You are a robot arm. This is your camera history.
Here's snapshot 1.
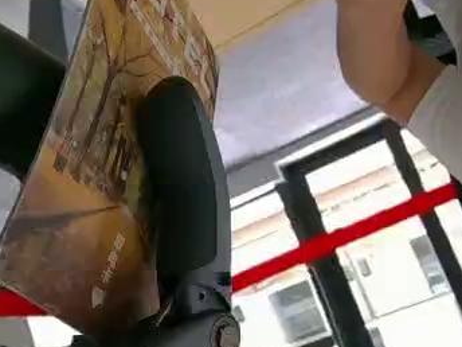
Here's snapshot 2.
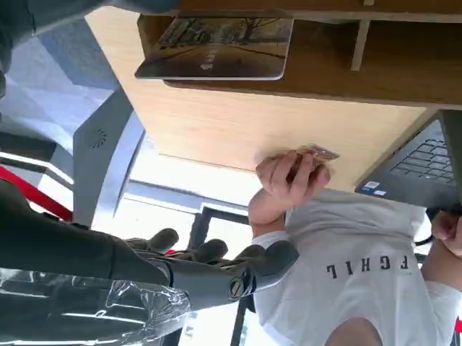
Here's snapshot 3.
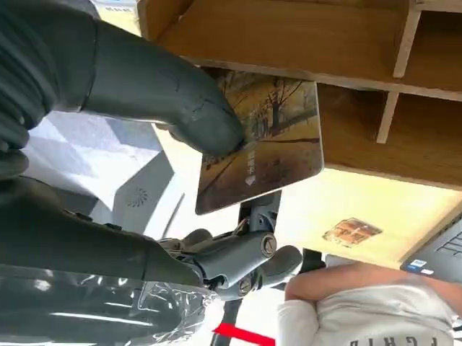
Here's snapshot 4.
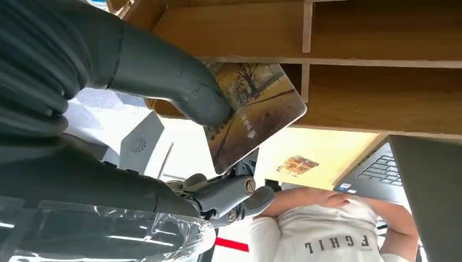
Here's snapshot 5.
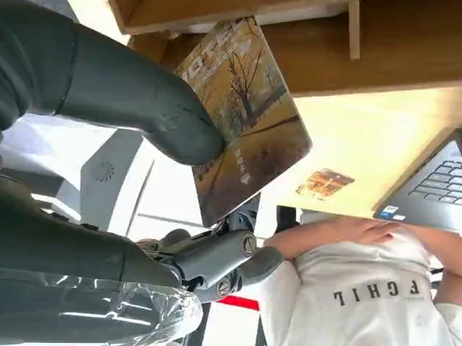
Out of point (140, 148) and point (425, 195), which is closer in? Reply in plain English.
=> The nearer to the camera, of point (140, 148) and point (425, 195), is point (425, 195).
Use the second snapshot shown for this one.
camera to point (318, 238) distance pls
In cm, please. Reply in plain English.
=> Relative to the camera, point (318, 238) sits at a depth of 78 cm.
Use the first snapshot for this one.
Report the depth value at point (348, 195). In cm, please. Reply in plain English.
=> The camera sees point (348, 195) at a depth of 393 cm.
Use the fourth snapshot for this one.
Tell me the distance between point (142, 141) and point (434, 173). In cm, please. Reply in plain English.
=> The distance separating point (142, 141) and point (434, 173) is roughly 129 cm.
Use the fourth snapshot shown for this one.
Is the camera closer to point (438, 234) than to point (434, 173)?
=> Yep.
